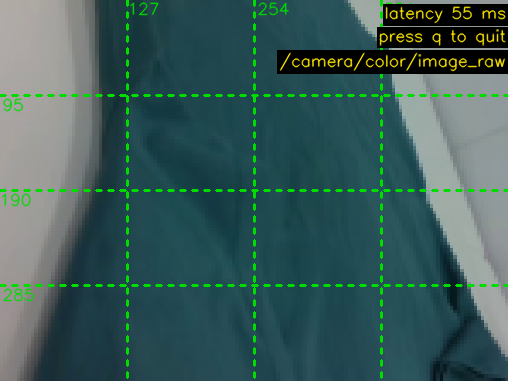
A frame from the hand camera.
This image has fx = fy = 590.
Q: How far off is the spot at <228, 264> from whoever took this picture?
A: Roughly 0.292 m.
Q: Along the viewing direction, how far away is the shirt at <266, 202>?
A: Roughly 0.352 m.
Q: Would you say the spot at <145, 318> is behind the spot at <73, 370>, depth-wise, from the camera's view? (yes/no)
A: Yes.
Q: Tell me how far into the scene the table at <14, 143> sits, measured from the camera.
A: Roughly 0.219 m.
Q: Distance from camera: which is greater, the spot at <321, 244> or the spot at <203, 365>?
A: The spot at <321, 244>.
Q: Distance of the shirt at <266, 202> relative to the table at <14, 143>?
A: Roughly 0.165 m.
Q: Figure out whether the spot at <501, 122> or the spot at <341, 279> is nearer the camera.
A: The spot at <341, 279>.
